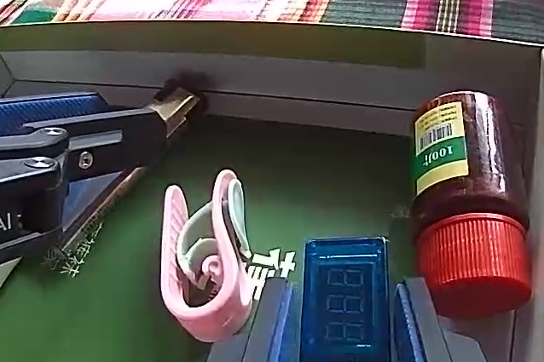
Prompt: Calling sorted(objects, key=lambda o: o.y) on pixel coordinates with y pointing down, which is first, the red-capped bottle located at [468, 216] or the pink clip?
Response: the red-capped bottle

Prompt: With image rows numbered from the top starting at zero, is the row number of the pink clip smaller than that of the red-capped bottle located at [468, 216]?
Response: no

Prompt: Tapping the red-capped bottle located at [468, 216] on its right side as the camera sees it: will that move the red-capped bottle located at [468, 216] away from the pink clip?
Response: no

